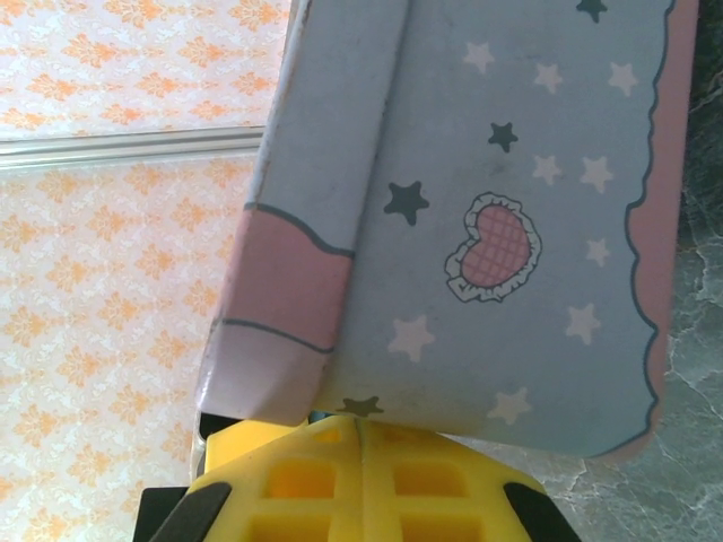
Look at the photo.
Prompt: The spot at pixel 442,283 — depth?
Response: Roughly 7.2 centimeters.

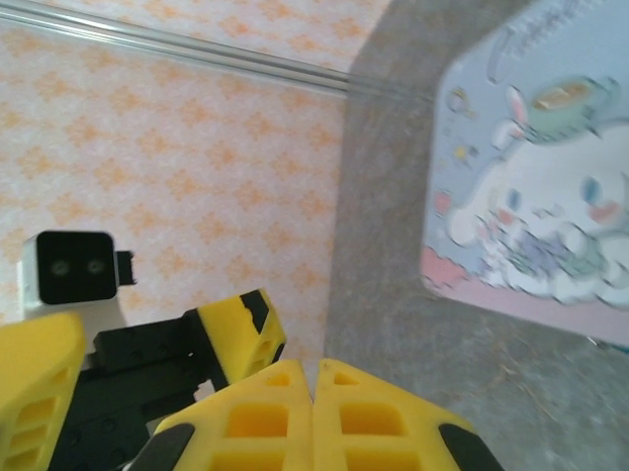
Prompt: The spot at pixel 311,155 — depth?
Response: Roughly 79.2 centimeters.

